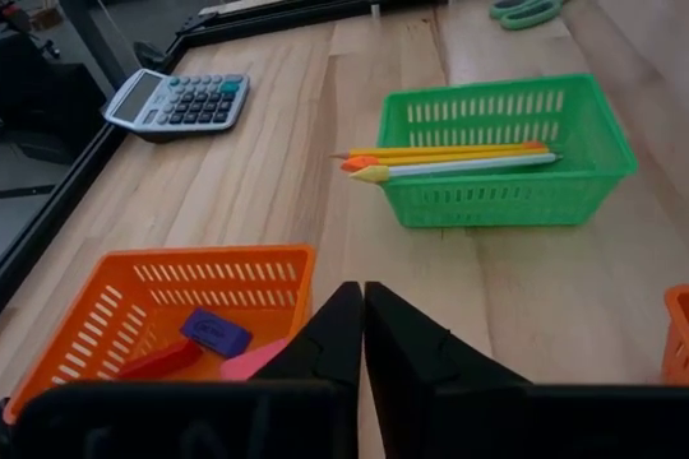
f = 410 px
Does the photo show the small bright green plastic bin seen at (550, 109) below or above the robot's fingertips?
Above
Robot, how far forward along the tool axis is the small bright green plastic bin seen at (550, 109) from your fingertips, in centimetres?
About 23.5 cm
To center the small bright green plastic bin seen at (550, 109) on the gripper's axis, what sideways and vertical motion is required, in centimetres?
Right: 15.9 cm and up: 3.7 cm
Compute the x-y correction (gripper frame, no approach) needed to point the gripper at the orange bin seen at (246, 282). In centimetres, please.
Left: 6.5 cm and down: 6.7 cm
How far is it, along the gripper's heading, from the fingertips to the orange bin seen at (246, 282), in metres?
About 0.147 m
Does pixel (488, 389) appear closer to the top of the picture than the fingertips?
No
